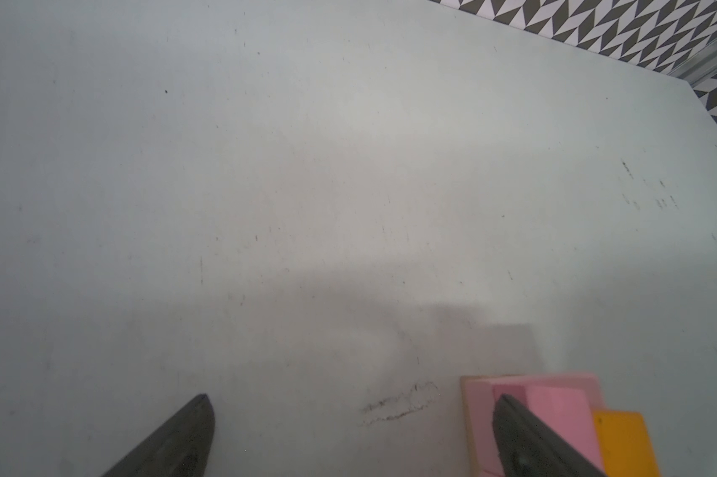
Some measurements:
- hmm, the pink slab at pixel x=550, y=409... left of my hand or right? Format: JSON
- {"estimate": "right"}
